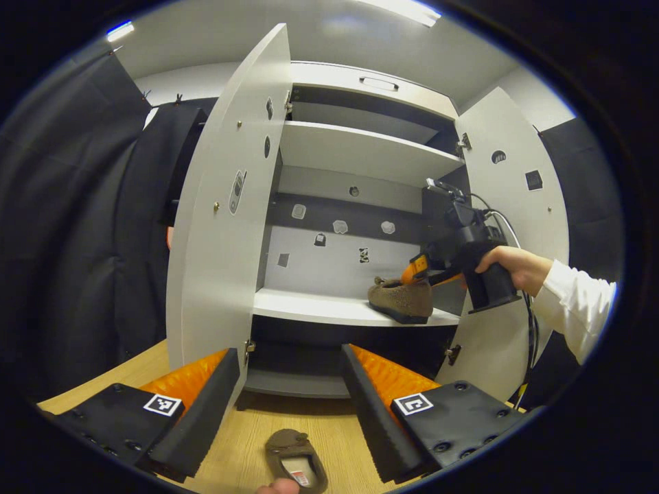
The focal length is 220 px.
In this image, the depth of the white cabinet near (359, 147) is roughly 57 centimeters.
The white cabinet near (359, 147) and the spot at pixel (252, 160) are 42 centimeters apart.
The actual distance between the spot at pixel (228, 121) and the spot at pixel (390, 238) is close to 68 centimeters.
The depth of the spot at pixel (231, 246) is 21 centimeters.
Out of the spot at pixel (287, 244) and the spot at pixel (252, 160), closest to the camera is the spot at pixel (252, 160).
